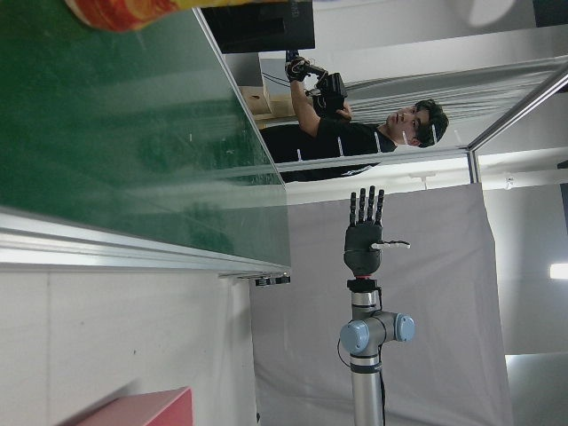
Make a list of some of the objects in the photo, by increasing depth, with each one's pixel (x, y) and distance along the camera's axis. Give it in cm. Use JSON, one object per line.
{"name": "black monitor", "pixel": [258, 27], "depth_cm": 109.2}
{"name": "gray curtain", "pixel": [453, 372], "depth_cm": 150.3}

